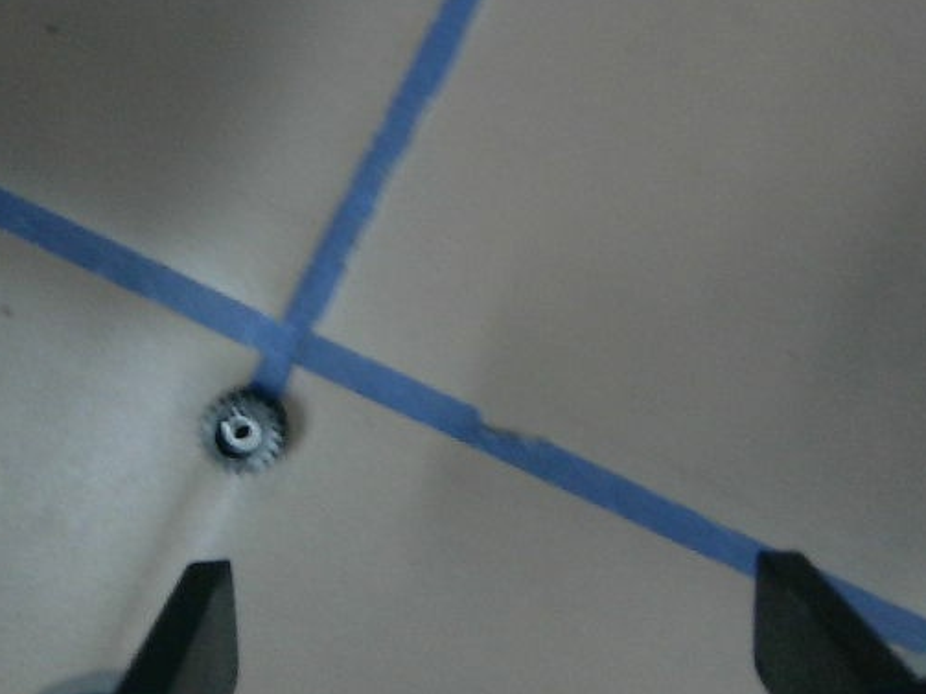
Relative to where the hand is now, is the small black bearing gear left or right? left
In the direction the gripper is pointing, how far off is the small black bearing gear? roughly 2.7 inches
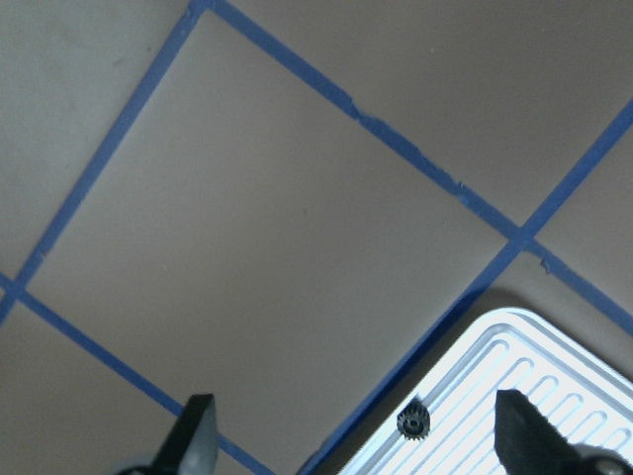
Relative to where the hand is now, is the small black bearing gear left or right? right
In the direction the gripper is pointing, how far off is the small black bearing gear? roughly 5.0 inches
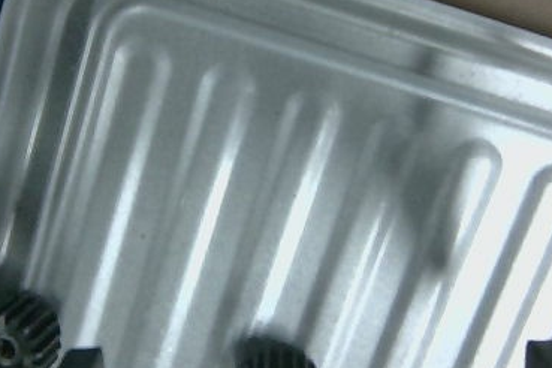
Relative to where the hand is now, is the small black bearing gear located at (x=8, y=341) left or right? left
